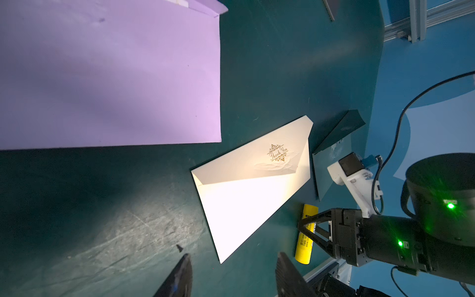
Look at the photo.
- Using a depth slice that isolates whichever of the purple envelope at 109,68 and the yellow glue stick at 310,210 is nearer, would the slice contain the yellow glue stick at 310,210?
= no
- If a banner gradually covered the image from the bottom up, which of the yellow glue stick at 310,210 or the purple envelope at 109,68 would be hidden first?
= the yellow glue stick
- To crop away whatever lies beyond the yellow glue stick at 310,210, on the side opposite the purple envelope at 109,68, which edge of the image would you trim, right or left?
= right
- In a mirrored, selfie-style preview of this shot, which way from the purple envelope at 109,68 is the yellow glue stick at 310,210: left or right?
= left
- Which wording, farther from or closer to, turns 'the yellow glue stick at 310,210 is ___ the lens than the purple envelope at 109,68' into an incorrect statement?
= closer to
